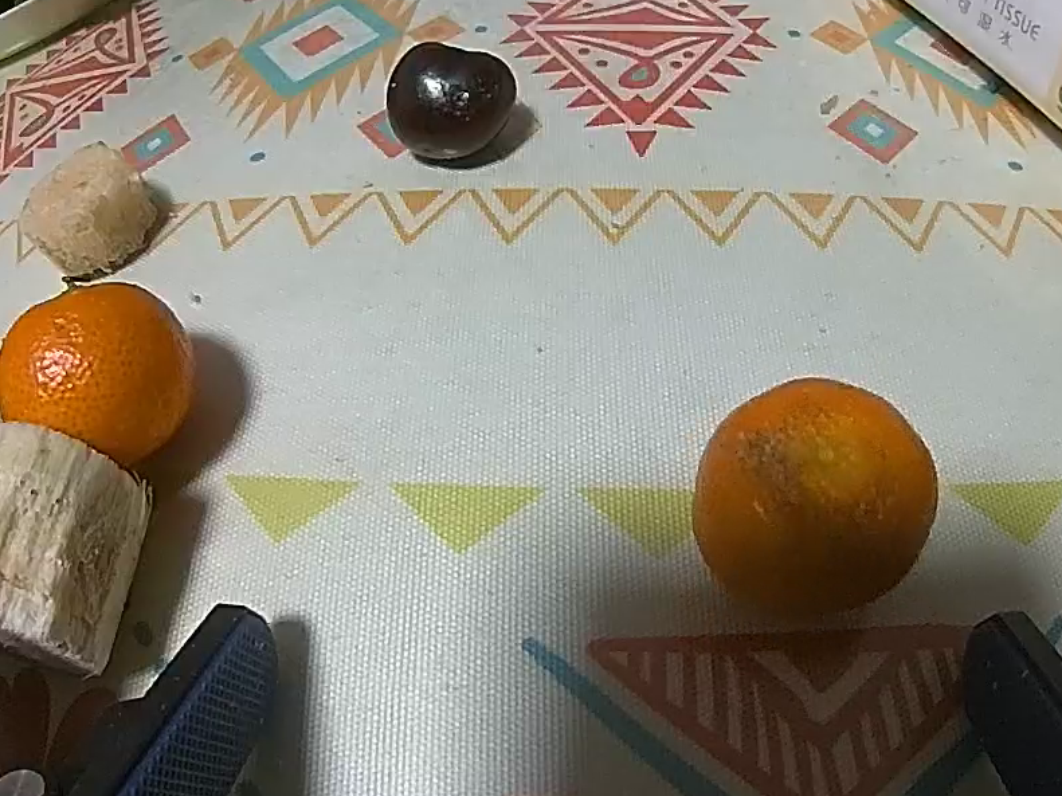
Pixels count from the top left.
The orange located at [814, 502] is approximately 3.2 cm in width.
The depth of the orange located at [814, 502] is 9.8 cm.
